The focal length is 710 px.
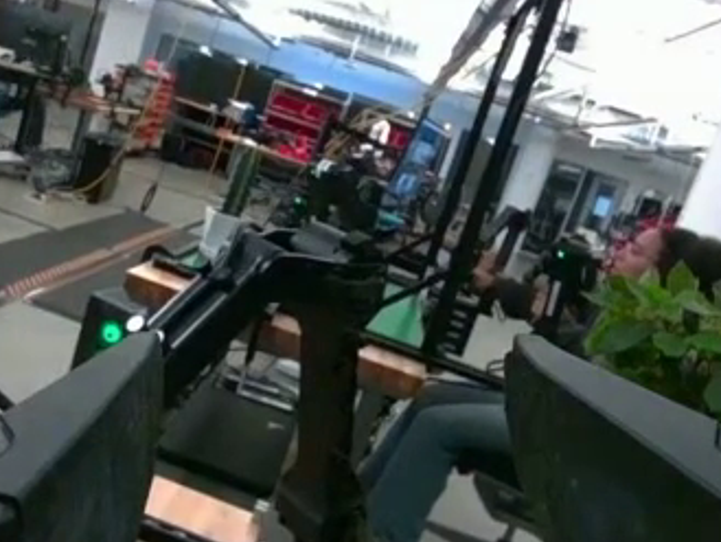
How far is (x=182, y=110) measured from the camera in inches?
219.80

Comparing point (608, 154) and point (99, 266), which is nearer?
point (99, 266)

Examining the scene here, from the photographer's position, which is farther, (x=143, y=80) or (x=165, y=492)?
(x=143, y=80)

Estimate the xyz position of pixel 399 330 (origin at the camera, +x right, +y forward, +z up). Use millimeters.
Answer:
(92, 1791, -146)

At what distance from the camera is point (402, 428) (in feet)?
5.43

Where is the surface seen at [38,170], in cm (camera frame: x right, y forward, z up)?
(-258.2, 541.6, 80.7)

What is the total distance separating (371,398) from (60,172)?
461.5cm

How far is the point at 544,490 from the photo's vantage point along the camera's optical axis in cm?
9.7

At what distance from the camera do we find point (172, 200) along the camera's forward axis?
5738 millimetres

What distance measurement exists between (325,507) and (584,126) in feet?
15.87

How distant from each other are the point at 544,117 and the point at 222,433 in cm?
371.8

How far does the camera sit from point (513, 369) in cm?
10.5

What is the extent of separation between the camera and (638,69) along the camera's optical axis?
498.8 cm

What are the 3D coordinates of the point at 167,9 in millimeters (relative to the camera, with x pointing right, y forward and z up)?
(-1528, 5411, 2065)

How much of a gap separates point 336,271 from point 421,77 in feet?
16.23

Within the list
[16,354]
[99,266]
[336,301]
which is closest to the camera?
[336,301]

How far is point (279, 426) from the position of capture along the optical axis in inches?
96.52

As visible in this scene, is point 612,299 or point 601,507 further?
point 612,299

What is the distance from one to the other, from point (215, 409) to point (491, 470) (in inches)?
44.63

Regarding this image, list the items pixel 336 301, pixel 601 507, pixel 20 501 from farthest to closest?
1. pixel 336 301
2. pixel 601 507
3. pixel 20 501

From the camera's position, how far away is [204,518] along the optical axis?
0.81 meters

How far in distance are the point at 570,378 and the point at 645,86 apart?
17.811ft

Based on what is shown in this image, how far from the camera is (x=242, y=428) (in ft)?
7.68
